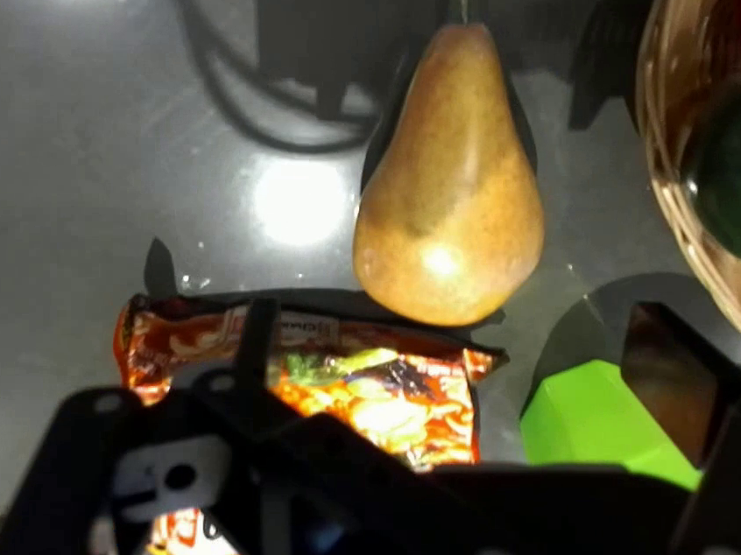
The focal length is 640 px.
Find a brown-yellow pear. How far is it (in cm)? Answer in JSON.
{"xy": [448, 237], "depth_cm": 21.1}
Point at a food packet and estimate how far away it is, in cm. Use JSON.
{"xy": [382, 375], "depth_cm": 26.2}
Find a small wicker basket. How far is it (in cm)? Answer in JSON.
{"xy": [693, 45], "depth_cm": 22.1}
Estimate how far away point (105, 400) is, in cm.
10.5
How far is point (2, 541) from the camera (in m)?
0.079
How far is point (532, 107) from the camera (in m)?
0.256
